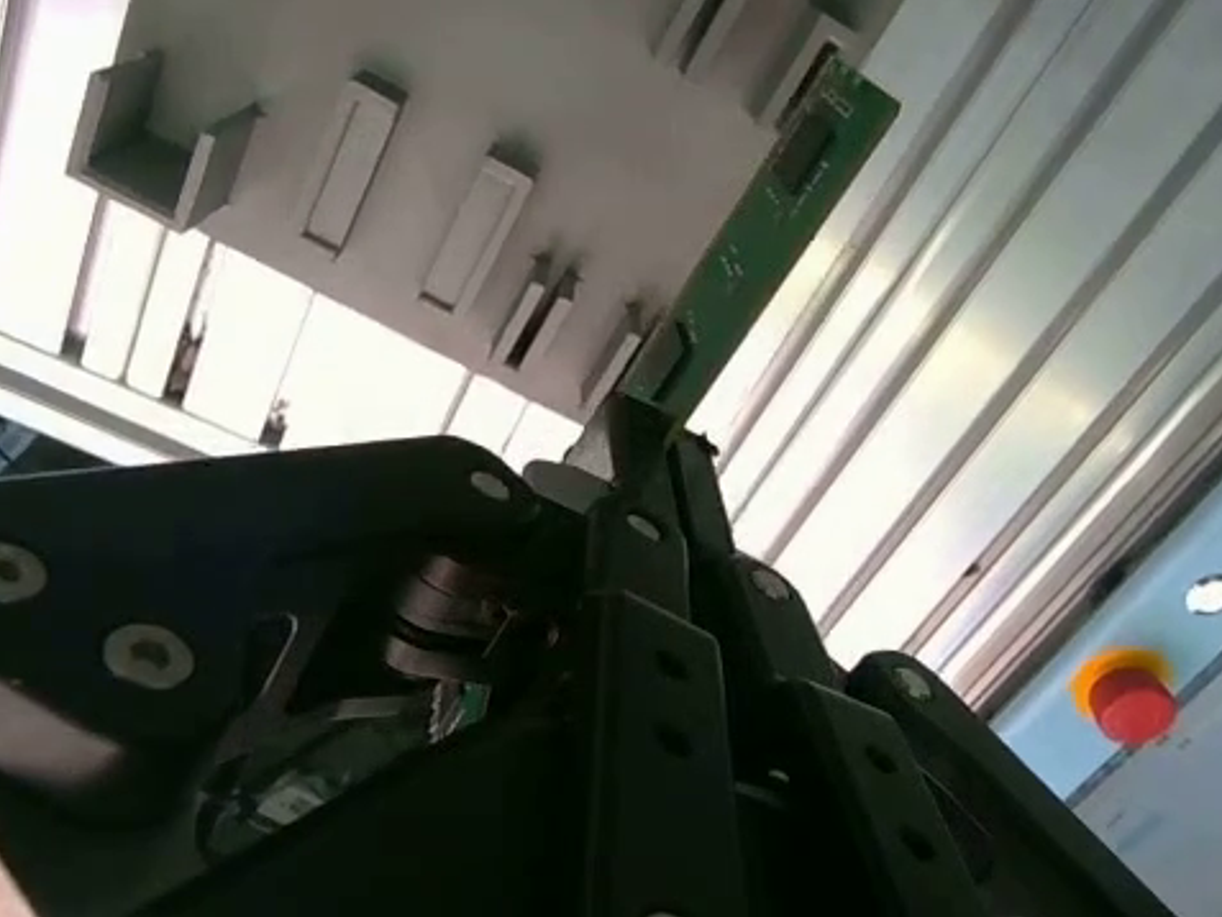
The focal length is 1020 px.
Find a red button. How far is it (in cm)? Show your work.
Pixel: (1133, 708)
Opposite edges: (1110, 671), (1155, 739)
Apparent span = √((1155 − 1110)² + (739 − 671)²) = 82 px
True span ≈ 3.0 cm
Distance = focal length × true span ÷ apparent span = 1020 × 3.0 ÷ 82 = 37.3 cm
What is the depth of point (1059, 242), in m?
0.34
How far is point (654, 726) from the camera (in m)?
0.09
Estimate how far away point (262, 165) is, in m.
0.33
